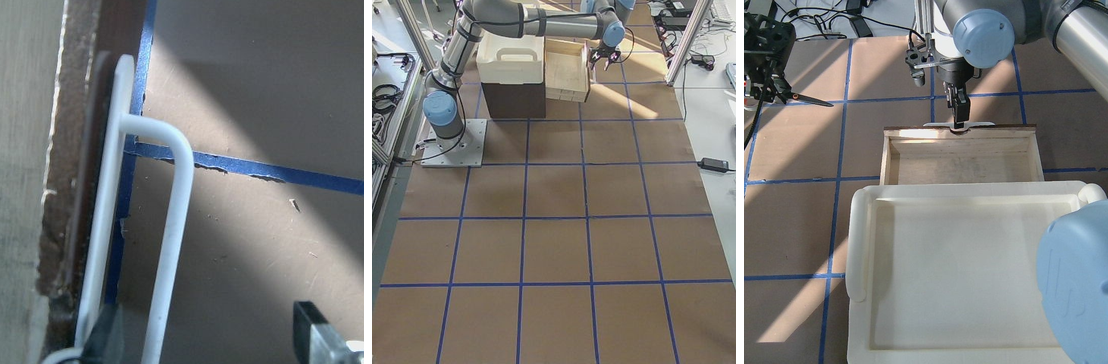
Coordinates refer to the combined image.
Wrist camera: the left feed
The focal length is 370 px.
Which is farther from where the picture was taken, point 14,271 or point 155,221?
point 155,221

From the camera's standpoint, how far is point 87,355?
11.4cm

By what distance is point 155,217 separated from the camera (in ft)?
0.925

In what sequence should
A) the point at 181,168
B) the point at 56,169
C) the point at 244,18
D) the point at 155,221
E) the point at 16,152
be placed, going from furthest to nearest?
the point at 155,221, the point at 244,18, the point at 16,152, the point at 181,168, the point at 56,169

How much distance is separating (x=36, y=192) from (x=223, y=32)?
167mm

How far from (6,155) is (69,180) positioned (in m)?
0.084

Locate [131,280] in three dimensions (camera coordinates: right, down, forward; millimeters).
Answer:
(-40, 77, 291)

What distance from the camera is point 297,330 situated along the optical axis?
0.145 meters

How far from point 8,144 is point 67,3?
0.094 metres

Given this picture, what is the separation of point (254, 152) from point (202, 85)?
60 mm

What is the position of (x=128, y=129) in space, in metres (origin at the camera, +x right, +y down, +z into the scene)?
(-0.019, -0.019, 0.133)

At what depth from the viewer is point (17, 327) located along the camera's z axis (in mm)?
191

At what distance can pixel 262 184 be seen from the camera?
10.44 inches

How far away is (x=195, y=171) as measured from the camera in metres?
0.273

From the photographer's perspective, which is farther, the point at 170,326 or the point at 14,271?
the point at 170,326

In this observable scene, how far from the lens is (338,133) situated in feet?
0.828

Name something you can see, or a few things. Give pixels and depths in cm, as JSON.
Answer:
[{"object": "white bar handle", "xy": [169, 255], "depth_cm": 14.5}]

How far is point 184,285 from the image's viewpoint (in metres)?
0.283
